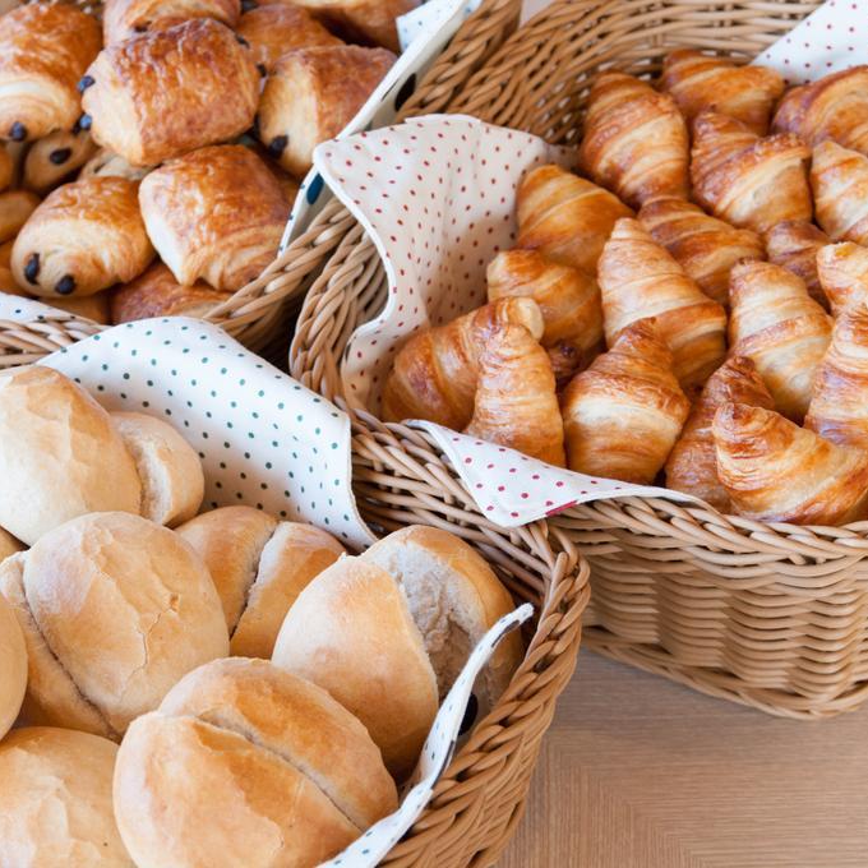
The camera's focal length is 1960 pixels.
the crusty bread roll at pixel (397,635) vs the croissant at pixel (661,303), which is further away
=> the croissant
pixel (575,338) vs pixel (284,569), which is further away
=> pixel (575,338)
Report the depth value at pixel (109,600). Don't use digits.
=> seventy-one centimetres
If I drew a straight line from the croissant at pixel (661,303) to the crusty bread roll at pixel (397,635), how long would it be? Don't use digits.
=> twenty-five centimetres
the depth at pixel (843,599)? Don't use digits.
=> seventy-nine centimetres
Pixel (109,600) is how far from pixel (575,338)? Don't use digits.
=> thirty centimetres
